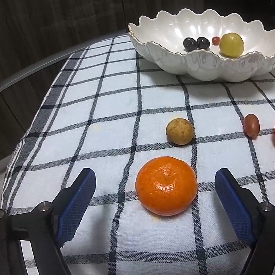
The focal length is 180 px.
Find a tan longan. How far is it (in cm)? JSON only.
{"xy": [179, 131], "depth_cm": 16.5}
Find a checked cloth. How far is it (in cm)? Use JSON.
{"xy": [104, 110], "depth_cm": 22.3}
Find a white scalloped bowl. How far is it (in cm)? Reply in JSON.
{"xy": [203, 67], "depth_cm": 19.9}
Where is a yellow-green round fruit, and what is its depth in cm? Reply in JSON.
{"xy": [231, 45], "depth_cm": 27.8}
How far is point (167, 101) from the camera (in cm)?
22.8
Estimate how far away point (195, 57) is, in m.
0.189
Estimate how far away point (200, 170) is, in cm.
15.2
